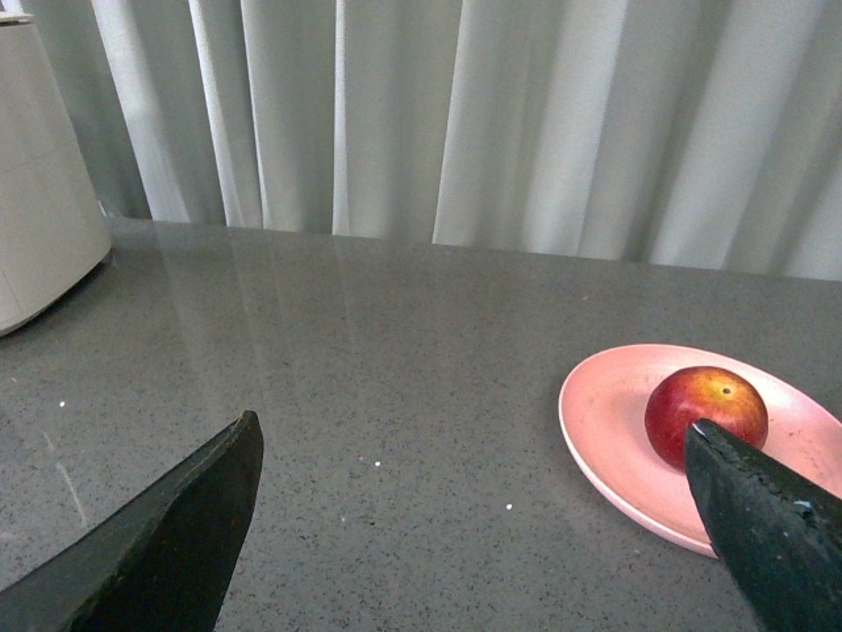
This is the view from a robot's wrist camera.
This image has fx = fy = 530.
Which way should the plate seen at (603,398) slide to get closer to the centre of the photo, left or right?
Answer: left
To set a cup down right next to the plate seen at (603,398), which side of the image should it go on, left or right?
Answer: right
